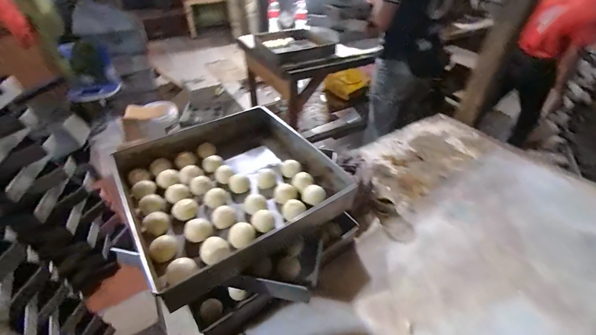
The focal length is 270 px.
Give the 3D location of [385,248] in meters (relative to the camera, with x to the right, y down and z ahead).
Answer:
(0.228, 0.211, 0.712)

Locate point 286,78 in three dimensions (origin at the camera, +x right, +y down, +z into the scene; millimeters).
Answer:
(-69, -551, 1697)

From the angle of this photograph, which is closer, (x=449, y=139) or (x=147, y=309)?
(x=449, y=139)

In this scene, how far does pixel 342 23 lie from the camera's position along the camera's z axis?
204.0 centimetres

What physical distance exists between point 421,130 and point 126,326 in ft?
6.186

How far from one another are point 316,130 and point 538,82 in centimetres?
167.9

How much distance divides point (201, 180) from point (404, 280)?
538mm

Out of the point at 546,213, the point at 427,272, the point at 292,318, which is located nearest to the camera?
the point at 292,318

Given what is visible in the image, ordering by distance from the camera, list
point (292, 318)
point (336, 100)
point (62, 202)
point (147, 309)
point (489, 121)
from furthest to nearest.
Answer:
1. point (336, 100)
2. point (489, 121)
3. point (147, 309)
4. point (62, 202)
5. point (292, 318)

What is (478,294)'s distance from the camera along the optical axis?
63.0 centimetres

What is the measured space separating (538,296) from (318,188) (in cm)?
53.1

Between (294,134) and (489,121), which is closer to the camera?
(294,134)

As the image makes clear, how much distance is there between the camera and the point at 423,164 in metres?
0.996

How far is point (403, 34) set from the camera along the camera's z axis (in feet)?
5.285

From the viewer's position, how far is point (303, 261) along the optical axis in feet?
1.920

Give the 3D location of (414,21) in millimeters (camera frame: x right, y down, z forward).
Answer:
(661, -825, 1553)

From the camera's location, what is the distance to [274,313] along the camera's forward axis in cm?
59.2

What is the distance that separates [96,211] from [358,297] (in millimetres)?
1670

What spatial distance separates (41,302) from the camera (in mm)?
1022

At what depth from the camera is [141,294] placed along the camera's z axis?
1.618m

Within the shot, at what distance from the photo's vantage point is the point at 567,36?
5.764 feet

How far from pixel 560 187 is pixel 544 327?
490mm

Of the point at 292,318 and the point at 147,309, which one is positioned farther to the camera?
the point at 147,309
